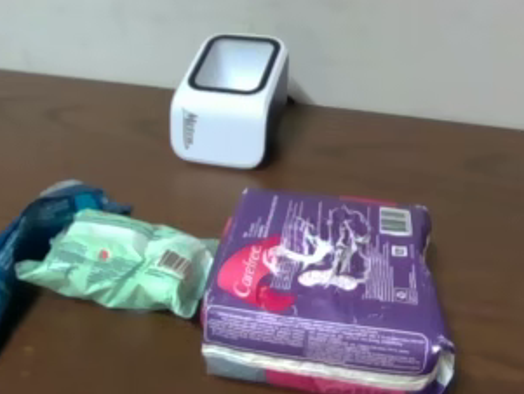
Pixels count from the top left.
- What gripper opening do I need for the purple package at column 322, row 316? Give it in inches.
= 4.5
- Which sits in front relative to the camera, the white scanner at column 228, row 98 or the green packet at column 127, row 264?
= green packet
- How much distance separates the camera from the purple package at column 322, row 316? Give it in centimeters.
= 27.1
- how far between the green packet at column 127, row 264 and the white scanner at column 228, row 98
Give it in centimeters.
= 19.2
